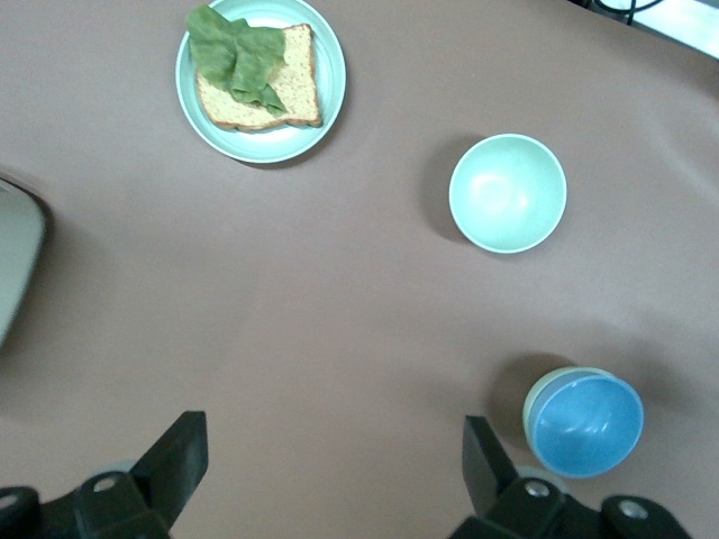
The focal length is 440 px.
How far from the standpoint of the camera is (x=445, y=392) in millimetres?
572

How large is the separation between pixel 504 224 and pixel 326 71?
28.6 cm

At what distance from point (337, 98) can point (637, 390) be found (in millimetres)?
540

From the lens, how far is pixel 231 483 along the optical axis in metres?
0.58

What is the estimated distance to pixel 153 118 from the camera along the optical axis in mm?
536

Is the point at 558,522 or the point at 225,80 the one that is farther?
the point at 225,80

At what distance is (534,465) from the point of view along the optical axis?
0.58 meters

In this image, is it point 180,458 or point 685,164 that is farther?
point 685,164

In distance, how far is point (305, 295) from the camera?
1.834 feet

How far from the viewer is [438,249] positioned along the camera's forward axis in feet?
1.82

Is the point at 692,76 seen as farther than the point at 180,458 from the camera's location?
Yes

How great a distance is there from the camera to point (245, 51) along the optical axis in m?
0.49

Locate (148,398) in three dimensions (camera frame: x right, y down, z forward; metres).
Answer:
(-0.283, 0.163, 0.571)

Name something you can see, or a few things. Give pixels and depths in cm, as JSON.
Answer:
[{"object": "sage green bowl", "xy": [528, 408], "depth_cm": 53.1}]

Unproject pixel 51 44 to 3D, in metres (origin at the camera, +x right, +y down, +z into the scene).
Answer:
(-0.379, -0.280, 0.526)

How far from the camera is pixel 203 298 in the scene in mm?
558

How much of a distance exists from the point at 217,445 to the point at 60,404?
214 millimetres

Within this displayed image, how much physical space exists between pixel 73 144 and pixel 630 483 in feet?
2.79
